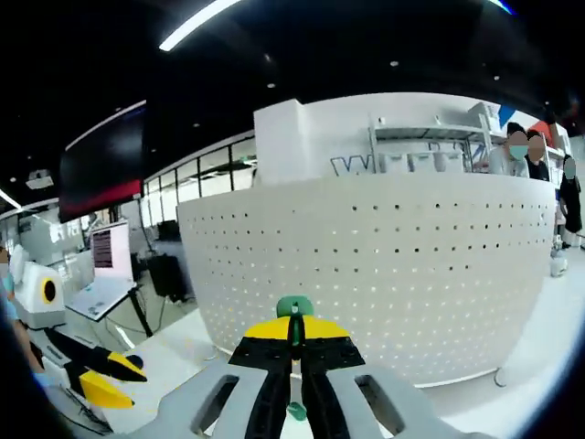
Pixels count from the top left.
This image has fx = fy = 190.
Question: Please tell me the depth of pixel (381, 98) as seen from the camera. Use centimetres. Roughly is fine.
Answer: 211 cm

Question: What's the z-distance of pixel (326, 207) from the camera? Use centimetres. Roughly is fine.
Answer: 23 cm

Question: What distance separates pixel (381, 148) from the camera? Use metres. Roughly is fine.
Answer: 2.27 m

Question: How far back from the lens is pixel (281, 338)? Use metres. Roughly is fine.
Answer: 0.08 m

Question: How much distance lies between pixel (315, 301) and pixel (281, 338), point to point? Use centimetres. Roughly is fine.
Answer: 19 cm

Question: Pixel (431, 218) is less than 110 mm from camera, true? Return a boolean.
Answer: false

